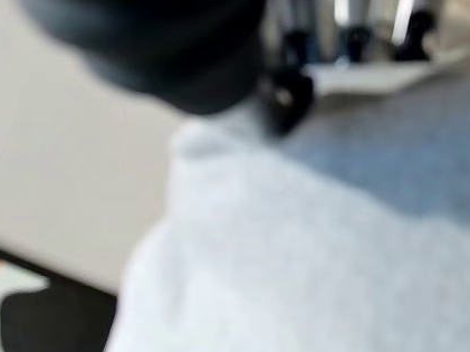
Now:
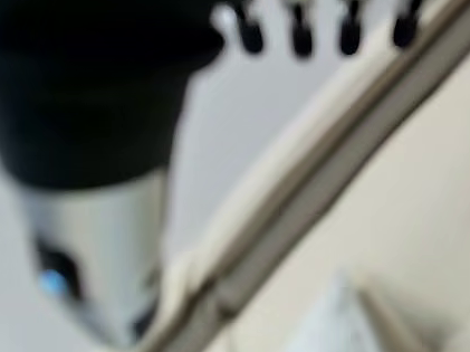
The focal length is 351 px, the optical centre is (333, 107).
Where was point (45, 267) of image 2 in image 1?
moved
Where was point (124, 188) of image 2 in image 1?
moved
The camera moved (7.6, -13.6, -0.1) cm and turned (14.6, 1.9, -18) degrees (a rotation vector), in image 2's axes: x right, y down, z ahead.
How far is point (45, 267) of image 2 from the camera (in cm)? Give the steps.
In image 1: it moved, so can't triangulate
Depth ≈ 11.3 cm
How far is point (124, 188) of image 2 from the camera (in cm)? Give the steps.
In image 1: it moved, so can't triangulate
Depth ≈ 10.3 cm
